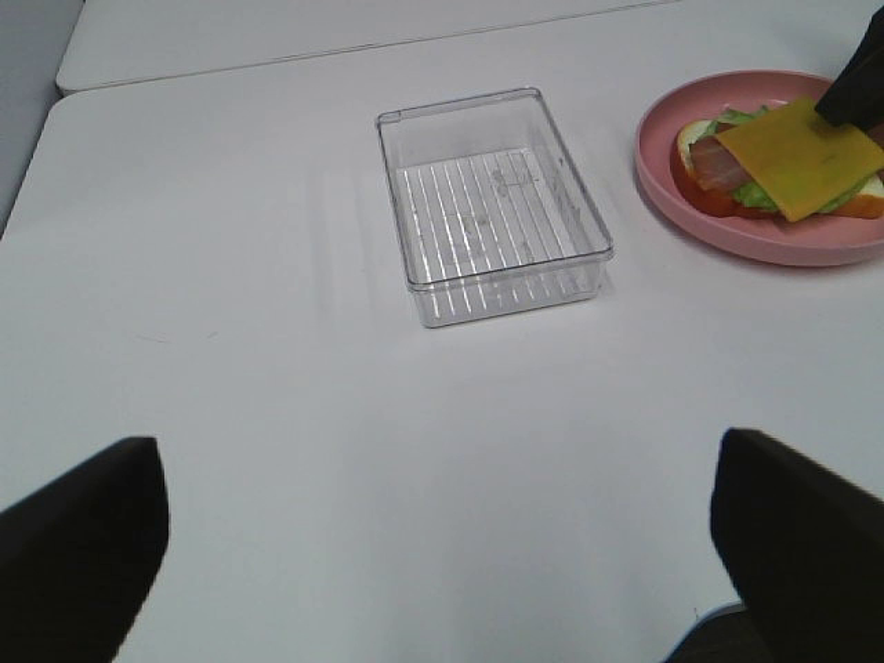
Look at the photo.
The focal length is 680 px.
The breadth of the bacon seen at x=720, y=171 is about 31mm.
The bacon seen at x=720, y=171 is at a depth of 493mm.
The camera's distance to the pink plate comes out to 474mm.
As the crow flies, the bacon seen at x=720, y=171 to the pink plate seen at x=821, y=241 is 82mm.
